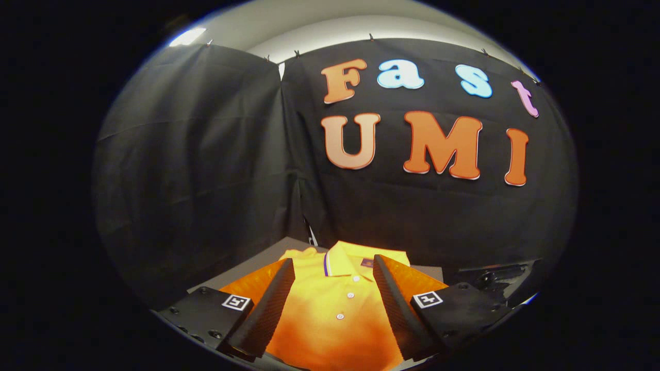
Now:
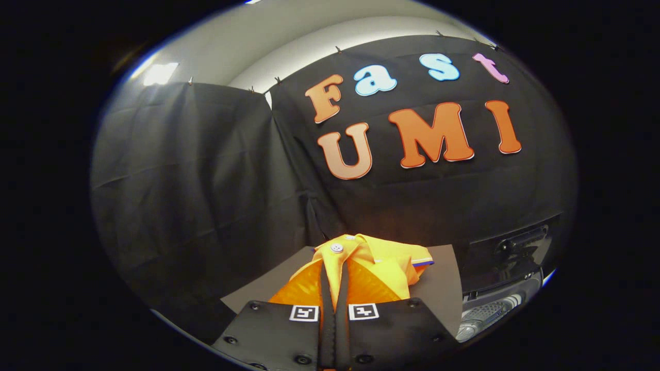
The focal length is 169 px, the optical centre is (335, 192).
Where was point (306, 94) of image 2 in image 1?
[322, 71]
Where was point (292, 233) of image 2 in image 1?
[273, 211]
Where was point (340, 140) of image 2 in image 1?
[346, 126]
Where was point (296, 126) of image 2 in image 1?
[302, 101]
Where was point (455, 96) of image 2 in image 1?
[480, 114]
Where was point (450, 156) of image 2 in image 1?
[456, 171]
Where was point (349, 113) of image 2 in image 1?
[363, 100]
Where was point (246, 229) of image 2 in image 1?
[224, 201]
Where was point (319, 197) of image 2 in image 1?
[307, 180]
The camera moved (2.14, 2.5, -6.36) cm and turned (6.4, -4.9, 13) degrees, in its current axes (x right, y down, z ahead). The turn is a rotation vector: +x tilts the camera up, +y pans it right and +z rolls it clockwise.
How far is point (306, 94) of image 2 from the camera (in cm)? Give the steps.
Same point in image 1: (322, 71)
Lens distortion: too large to triangulate
Depth: about 101.2 cm
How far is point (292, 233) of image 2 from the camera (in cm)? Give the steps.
Same point in image 1: (273, 211)
Lens distortion: too large to triangulate
Depth: about 108.9 cm
